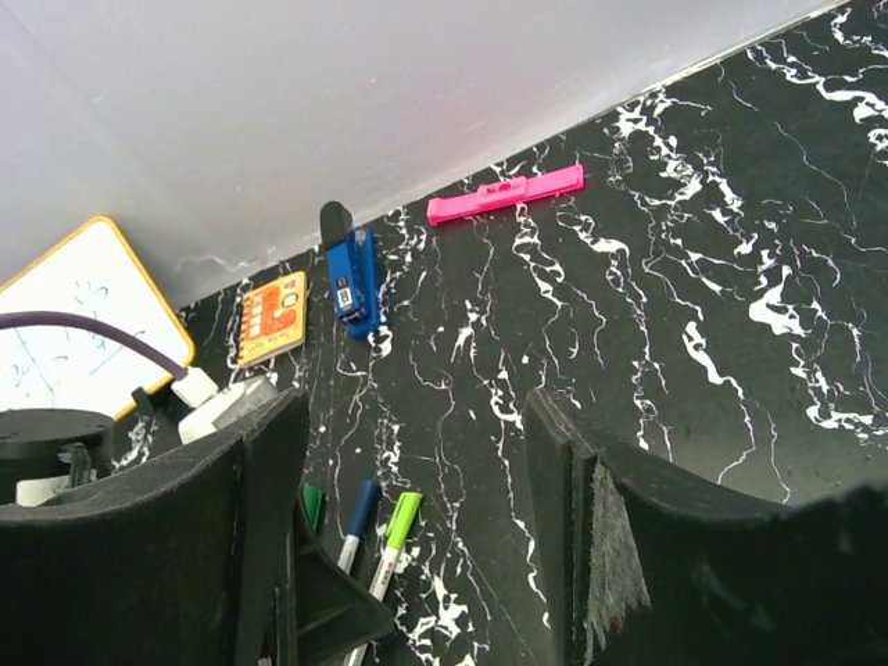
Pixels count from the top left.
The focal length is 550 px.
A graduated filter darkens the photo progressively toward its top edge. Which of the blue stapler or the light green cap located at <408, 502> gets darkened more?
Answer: the blue stapler
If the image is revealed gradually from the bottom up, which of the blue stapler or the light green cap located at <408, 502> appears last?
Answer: the blue stapler
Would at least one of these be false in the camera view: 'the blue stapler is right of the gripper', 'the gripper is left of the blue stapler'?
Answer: yes
